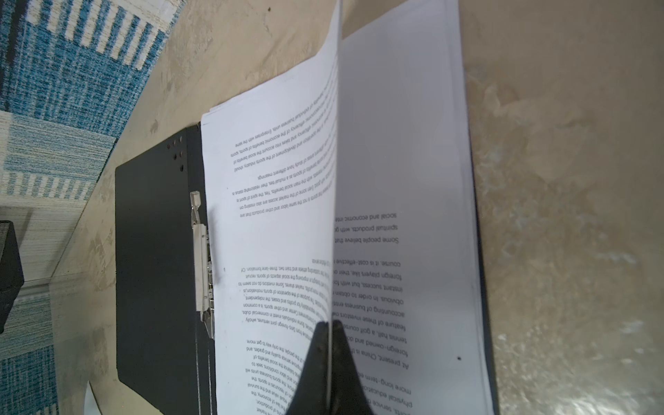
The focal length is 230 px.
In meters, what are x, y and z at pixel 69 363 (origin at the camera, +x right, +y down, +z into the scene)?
(-0.588, 0.337, 0.531)

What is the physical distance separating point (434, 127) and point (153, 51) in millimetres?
398

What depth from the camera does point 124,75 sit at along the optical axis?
33.7cm

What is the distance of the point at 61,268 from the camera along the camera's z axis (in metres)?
0.587

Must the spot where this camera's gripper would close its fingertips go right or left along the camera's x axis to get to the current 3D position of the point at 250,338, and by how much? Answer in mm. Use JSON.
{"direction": "left", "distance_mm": 65}

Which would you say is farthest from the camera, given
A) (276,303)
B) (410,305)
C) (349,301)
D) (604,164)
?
(276,303)

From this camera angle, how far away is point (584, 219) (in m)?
0.096

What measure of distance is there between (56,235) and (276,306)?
0.700 metres

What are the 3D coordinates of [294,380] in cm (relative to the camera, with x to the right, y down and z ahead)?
(-2.4, 12.0, 17.1)

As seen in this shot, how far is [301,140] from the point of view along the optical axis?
17.2 cm

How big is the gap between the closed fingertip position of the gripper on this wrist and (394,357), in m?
0.066

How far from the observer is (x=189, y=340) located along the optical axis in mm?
252

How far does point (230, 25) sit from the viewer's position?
0.737 feet

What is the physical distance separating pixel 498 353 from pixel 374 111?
0.135 meters

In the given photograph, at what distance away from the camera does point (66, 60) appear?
0.298 m

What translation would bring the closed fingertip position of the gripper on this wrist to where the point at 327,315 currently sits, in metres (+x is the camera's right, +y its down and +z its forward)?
(0.000, 0.018, 0.060)

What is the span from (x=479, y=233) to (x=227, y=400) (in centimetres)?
24.5

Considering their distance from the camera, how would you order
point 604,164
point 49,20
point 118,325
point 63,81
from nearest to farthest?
point 604,164
point 49,20
point 63,81
point 118,325

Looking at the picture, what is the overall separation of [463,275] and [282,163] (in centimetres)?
13.7

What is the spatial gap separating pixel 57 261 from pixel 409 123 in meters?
0.929

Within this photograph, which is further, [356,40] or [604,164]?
[356,40]

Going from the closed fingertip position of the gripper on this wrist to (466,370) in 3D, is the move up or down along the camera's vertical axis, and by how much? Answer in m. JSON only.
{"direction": "down", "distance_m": 0.027}

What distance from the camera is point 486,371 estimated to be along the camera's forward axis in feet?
0.366

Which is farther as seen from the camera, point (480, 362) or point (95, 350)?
point (95, 350)

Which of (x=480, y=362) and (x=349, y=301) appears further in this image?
(x=349, y=301)

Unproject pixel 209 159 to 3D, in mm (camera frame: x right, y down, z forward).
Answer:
(-116, -41, 229)

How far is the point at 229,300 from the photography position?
208mm
